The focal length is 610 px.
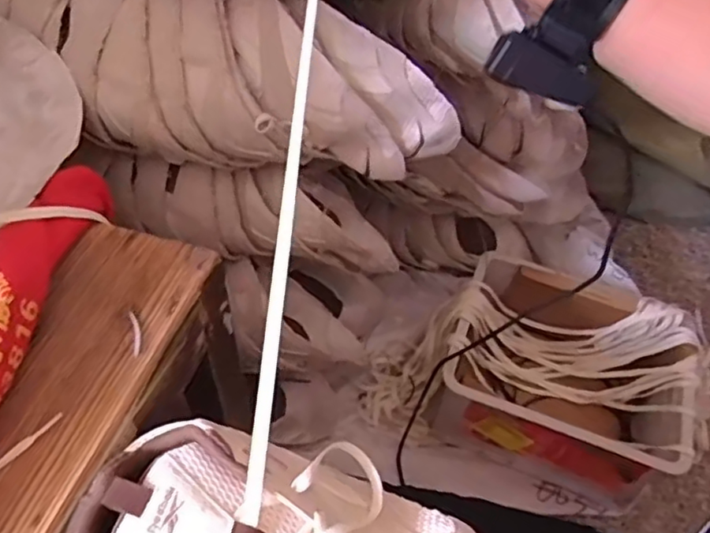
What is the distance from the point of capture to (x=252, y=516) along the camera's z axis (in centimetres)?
32.2

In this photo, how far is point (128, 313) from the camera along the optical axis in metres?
0.414

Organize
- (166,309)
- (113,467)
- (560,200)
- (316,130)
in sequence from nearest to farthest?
(113,467) < (166,309) < (316,130) < (560,200)

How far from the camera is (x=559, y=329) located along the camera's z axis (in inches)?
35.56

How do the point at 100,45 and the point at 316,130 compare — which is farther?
the point at 316,130

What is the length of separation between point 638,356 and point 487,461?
0.251 m

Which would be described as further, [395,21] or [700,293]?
[700,293]

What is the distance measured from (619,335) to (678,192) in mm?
488

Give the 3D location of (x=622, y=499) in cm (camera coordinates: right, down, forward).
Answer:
(36.1, 31.6, 84.6)

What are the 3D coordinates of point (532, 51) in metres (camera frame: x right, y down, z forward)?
(0.111, -0.134, 0.395)

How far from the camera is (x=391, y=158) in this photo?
618mm

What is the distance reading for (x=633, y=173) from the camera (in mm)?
1182

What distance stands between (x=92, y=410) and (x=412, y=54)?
0.532 m

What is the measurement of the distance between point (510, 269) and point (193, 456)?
0.669 metres

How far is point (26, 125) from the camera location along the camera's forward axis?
48.4 centimetres

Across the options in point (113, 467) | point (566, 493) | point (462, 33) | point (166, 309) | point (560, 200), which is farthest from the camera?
point (560, 200)

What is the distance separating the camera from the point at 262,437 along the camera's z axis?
0.333 meters

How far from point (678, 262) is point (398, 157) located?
0.805 m

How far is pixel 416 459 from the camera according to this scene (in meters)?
0.810

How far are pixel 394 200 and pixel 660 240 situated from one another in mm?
586

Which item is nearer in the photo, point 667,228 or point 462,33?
point 462,33

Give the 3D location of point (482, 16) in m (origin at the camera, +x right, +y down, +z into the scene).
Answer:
(0.127, -0.250, 0.632)

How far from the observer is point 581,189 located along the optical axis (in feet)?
3.825
